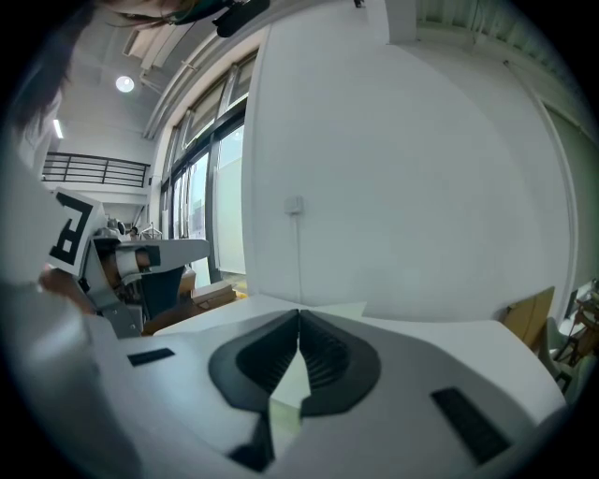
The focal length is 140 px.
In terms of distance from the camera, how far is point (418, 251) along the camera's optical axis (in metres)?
0.46

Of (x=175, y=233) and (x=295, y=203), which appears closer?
(x=295, y=203)

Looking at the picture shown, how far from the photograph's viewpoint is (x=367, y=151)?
1.737 feet

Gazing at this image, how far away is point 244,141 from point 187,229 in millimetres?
1829

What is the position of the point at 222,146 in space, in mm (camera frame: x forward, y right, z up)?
(1540, -1075, 1252)

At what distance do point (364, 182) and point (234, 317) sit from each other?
816 mm

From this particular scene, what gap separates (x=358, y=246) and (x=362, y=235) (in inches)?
1.97

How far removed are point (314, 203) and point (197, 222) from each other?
185.1cm

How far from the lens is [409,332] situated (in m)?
0.35

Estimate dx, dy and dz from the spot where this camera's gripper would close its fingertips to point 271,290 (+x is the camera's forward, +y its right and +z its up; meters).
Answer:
(0.677, -0.169, -0.248)

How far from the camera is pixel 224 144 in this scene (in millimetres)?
1526

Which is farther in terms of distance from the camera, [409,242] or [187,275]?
[187,275]

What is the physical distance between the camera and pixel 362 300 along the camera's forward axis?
56.4 centimetres

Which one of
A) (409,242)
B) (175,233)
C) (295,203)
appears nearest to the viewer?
(409,242)

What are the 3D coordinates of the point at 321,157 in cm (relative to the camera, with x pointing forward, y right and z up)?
(62.5, 9.5, 39.8)

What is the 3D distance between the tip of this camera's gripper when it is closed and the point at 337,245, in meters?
0.53

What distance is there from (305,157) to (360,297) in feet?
2.37

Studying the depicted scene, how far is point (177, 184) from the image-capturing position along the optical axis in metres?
2.12

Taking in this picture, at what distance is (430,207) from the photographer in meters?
0.43

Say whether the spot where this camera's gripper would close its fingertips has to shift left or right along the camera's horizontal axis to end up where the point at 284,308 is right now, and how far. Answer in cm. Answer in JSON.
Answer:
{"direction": "left", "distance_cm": 8.0}

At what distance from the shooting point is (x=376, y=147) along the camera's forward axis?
51.0cm

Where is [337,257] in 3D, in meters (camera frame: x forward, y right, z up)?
(0.613, 0.158, -0.083)

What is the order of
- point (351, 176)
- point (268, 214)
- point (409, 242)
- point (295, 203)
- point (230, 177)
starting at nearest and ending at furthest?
point (409, 242), point (351, 176), point (295, 203), point (268, 214), point (230, 177)

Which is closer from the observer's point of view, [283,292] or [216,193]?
[283,292]

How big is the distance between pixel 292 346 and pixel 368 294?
0.57 meters

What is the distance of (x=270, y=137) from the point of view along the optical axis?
75.8 cm

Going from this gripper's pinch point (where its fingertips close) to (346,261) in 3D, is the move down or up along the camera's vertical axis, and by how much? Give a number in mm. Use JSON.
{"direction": "down", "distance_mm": 45}
